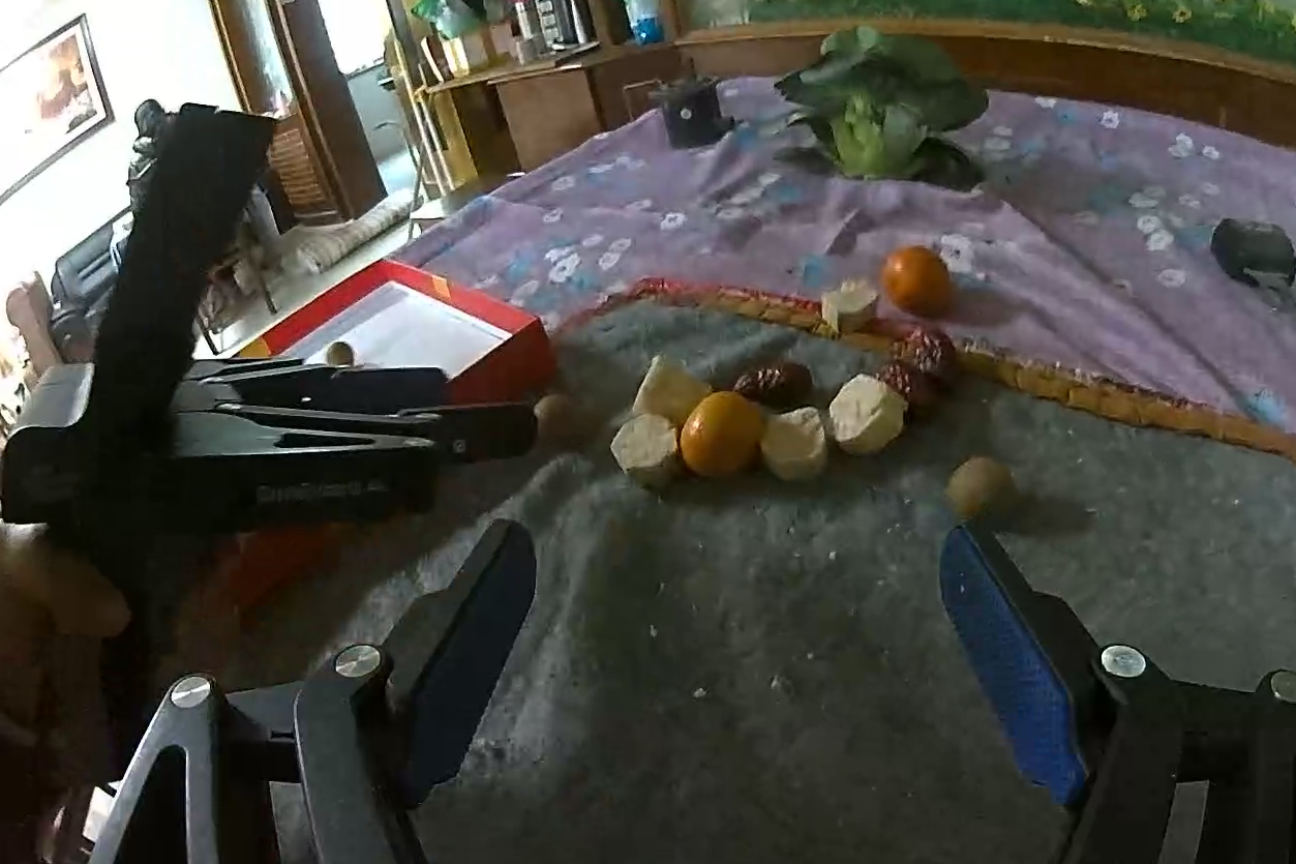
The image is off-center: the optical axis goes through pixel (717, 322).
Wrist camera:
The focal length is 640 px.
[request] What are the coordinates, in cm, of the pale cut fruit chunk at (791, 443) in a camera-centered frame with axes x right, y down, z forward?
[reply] (2.4, 2.9, 23.3)
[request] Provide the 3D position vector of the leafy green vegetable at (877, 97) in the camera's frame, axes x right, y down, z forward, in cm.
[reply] (10.6, -18.7, 41.0)
